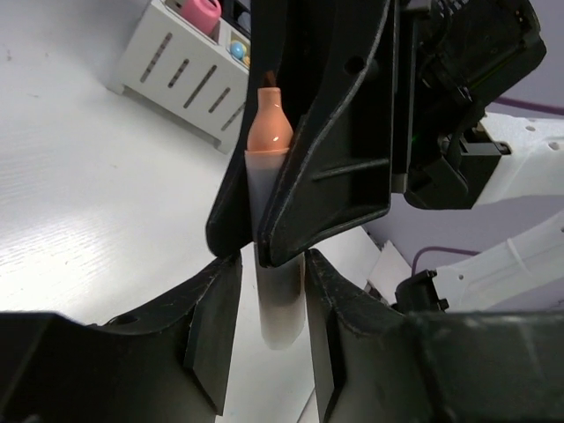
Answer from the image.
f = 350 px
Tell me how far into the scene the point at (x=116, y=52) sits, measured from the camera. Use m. 0.485 meters
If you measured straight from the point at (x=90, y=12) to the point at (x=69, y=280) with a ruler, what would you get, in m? 0.413 meters
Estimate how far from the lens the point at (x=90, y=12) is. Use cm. 49.0 centimeters
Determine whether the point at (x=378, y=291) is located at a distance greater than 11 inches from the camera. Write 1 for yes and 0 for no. 1
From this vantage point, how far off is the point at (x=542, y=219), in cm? 65.0 centimeters
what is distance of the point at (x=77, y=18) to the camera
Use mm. 466 millimeters
